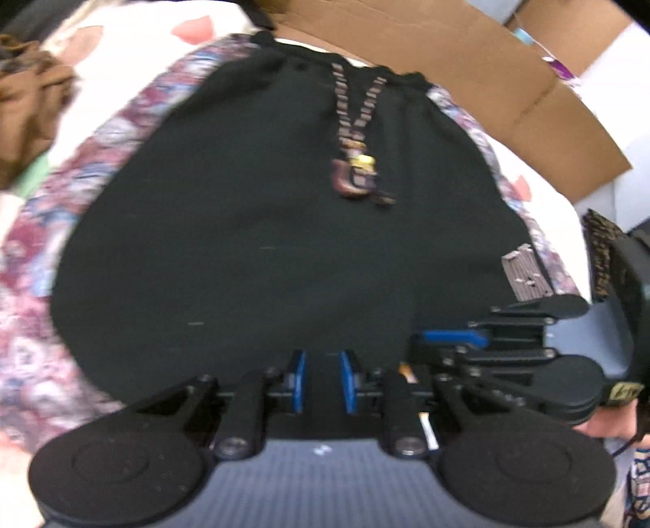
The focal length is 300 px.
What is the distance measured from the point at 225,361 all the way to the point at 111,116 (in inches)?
10.54

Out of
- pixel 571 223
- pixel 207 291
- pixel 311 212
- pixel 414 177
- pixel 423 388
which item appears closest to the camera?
pixel 423 388

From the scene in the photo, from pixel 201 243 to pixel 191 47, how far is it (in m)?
0.274

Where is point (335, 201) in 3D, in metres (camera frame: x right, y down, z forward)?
(0.009, -0.068, 0.252)

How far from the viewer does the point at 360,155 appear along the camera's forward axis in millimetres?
280

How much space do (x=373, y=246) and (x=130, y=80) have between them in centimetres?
33.9

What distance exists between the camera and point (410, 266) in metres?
0.256

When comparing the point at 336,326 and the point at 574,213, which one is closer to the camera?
the point at 336,326

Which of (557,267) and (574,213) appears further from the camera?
(574,213)

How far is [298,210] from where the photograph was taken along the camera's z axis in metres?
0.237

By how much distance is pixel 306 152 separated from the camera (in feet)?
0.835

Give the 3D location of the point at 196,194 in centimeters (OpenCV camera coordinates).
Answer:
(-10.4, -6.8, 21.6)

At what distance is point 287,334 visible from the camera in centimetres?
19.9

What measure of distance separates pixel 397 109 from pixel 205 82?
0.754 ft

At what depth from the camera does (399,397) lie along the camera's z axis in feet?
0.254

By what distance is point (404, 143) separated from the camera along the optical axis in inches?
11.91

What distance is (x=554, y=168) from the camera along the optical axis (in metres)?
0.412

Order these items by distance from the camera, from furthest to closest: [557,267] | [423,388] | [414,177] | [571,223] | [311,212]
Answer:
[571,223] → [557,267] → [414,177] → [311,212] → [423,388]

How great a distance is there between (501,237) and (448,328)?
0.178 m

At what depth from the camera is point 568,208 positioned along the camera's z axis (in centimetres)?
46.0

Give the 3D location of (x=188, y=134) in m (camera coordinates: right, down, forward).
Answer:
(-0.127, -0.135, 0.231)

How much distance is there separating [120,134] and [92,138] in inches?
1.23

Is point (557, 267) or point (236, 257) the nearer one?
point (236, 257)
